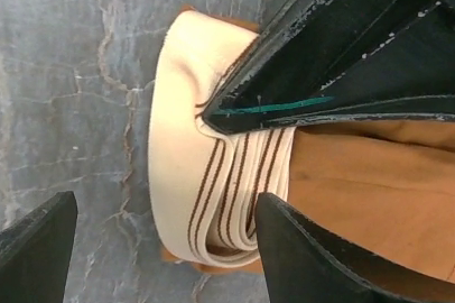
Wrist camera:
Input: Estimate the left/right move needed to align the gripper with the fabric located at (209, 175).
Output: Right 0.016 m.
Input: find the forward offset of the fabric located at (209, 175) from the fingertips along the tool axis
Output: 0.016 m.
